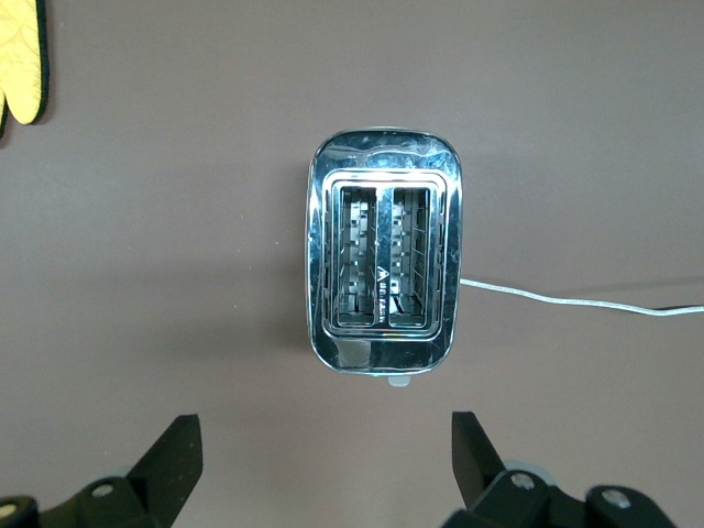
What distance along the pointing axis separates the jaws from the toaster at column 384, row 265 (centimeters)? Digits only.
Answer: 26.2
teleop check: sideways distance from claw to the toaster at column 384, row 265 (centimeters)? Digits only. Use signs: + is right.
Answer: 4.3
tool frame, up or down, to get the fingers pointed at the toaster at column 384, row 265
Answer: up
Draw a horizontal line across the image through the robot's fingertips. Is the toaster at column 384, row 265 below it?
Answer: no
